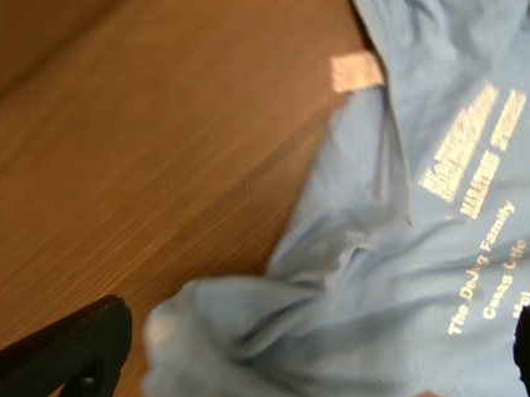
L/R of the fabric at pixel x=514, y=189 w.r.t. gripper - Right.
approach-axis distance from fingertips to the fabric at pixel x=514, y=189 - 0.19 m.
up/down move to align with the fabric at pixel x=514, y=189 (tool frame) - Down: 0.06 m.
